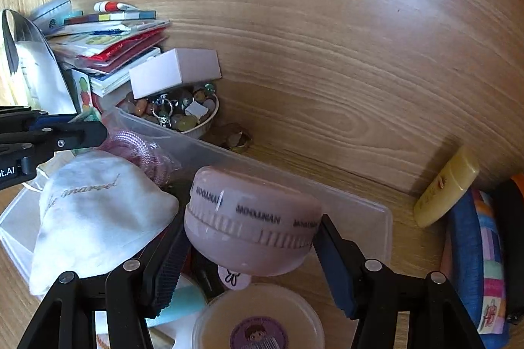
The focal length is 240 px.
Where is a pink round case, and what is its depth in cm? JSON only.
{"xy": [255, 226], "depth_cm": 8.2}
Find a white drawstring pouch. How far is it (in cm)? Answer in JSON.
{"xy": [102, 210], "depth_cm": 10.9}
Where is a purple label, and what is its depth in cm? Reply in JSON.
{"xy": [259, 341], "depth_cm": 9.3}
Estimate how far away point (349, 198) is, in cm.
15.3
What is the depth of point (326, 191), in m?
0.156
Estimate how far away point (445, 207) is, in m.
0.184
